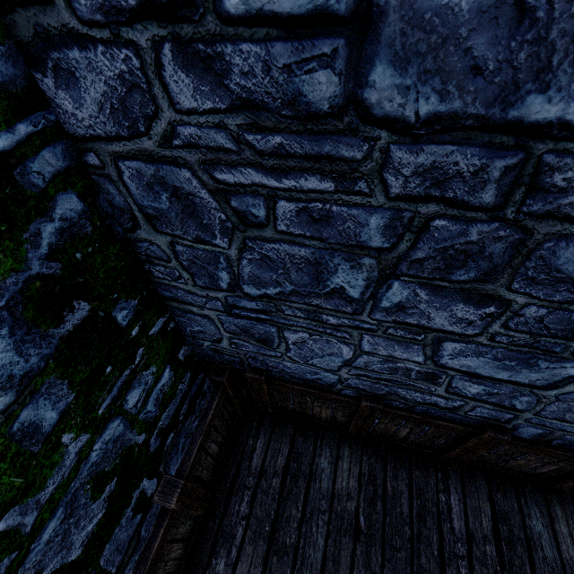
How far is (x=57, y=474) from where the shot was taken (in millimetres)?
1473

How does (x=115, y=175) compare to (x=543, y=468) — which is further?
(x=543, y=468)

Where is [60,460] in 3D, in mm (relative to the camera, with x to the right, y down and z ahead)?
(-1162, 890, 1473)

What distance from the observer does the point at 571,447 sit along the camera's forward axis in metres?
2.15

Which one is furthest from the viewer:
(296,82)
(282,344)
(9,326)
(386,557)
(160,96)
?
(386,557)

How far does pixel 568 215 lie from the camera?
952 mm

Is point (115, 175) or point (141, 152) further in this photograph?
point (115, 175)

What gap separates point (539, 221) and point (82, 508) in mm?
2649

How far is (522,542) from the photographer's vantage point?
260cm

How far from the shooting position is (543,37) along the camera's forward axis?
0.67m

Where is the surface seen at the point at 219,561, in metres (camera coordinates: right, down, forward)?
(-0.61, 2.47, 2.58)

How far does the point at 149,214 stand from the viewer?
1.46 metres

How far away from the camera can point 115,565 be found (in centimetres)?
208

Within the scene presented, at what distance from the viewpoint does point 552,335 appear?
4.49 feet

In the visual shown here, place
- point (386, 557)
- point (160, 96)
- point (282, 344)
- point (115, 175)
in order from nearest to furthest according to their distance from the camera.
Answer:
point (160, 96) → point (115, 175) → point (282, 344) → point (386, 557)

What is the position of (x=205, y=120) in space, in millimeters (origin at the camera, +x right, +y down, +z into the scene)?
(-291, -596, 1027)

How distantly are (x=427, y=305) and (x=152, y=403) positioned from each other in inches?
80.2

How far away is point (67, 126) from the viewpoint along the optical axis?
1193 millimetres

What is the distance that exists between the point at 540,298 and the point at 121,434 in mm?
2458

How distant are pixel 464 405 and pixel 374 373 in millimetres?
705

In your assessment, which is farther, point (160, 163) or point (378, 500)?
point (378, 500)

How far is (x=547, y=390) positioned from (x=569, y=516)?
2150 millimetres

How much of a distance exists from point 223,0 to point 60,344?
4.93 ft
